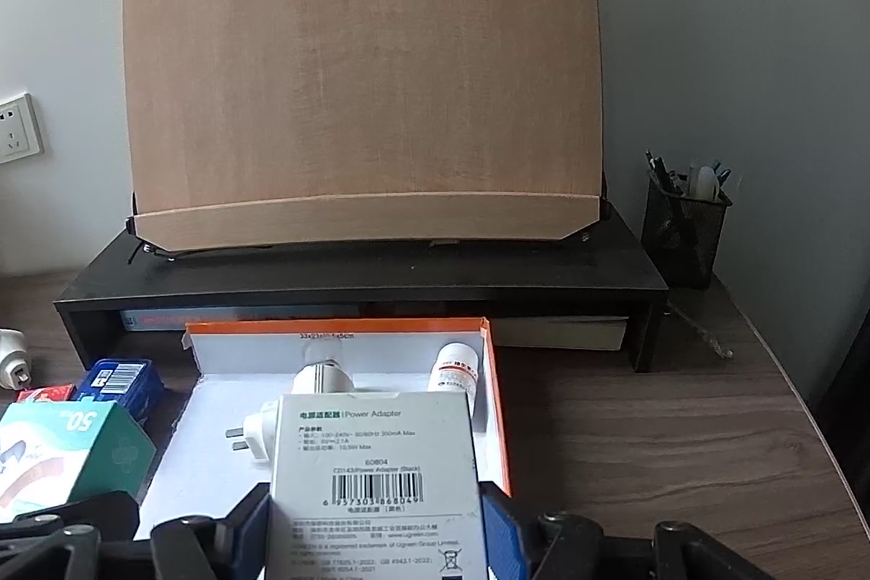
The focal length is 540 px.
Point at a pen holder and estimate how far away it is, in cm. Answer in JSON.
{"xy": [678, 245], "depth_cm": 45.5}
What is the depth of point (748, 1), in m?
0.34
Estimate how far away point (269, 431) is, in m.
0.31
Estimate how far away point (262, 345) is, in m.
0.40
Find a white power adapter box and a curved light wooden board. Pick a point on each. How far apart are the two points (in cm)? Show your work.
White power adapter box: pixel (375, 554), depth ~ 11.9 cm
Curved light wooden board: pixel (387, 51), depth ~ 35.3 cm
Difference in the image plane ~ 27.8 cm
Depth difference = 35.3 - 11.9 = 23.4 cm
Distance = sqrt(difference in the image plane**2 + depth difference**2) = sqrt(27.8**2 + 23.4**2) = 36.3 cm
